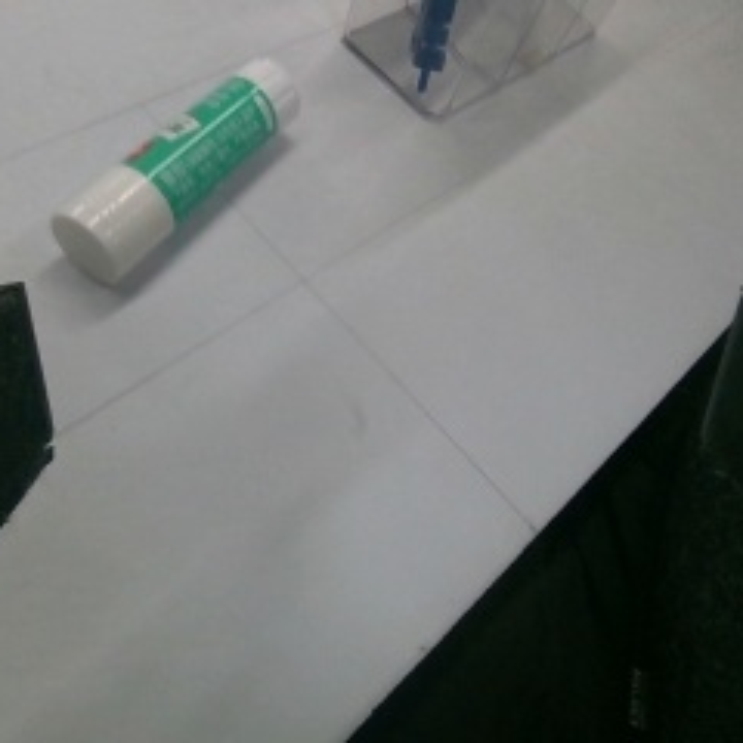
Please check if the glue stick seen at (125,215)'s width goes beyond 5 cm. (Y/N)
N
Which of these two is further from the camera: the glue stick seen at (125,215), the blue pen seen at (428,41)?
The blue pen is more distant.
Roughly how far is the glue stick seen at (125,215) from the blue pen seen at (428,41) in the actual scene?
Straight line: 13.9 cm.
